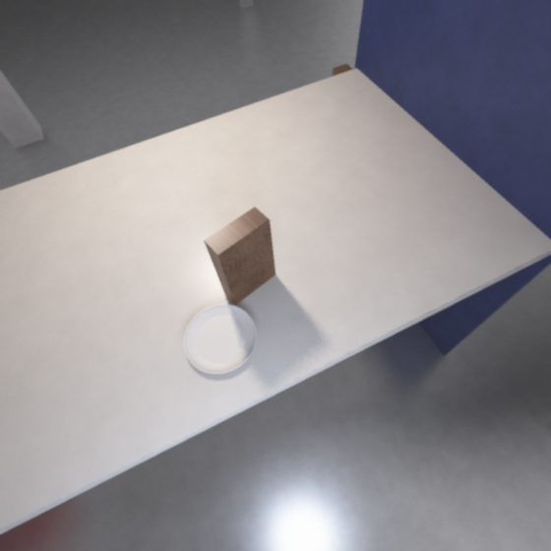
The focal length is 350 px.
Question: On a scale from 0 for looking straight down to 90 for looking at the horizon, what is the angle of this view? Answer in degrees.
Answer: 31

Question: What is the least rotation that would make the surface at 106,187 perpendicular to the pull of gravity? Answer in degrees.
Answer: 0

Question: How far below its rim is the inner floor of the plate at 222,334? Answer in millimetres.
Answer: 8

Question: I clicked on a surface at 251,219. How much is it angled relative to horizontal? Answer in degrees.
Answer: 0

